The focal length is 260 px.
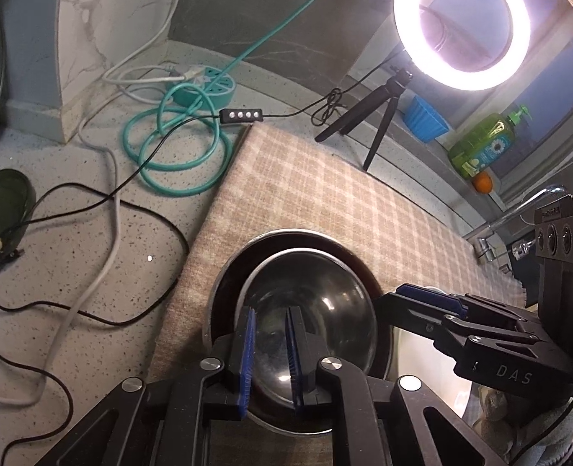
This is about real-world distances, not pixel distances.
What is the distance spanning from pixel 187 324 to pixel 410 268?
30.5cm

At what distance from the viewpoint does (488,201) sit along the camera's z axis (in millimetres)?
625

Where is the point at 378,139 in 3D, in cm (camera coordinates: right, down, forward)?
(16.3, -16.6, 41.5)

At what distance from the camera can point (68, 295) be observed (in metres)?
0.17

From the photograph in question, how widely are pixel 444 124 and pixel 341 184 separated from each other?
0.39 meters

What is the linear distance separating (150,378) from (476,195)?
79.8 cm

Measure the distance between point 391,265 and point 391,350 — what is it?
6.72 inches

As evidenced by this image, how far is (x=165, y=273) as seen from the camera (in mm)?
222

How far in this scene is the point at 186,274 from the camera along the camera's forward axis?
0.20 metres

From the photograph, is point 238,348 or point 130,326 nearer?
point 238,348

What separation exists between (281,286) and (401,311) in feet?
0.28

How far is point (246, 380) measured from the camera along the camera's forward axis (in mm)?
73

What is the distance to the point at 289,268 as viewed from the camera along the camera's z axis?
0.18 m

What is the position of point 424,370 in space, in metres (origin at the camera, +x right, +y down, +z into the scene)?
(0.166, 0.158, 0.241)

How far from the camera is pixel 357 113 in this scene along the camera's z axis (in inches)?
15.38

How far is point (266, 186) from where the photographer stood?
0.29 m

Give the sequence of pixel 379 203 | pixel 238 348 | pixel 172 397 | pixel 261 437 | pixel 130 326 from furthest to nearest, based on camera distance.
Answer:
pixel 379 203 → pixel 130 326 → pixel 261 437 → pixel 238 348 → pixel 172 397

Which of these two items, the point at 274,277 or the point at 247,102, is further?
the point at 247,102

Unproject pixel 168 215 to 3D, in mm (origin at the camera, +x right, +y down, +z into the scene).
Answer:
(-125, -20, 252)

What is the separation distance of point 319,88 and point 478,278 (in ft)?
1.74

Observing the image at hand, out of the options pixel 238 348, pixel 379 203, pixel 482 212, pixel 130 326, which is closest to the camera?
pixel 238 348

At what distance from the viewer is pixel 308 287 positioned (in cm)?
18.7
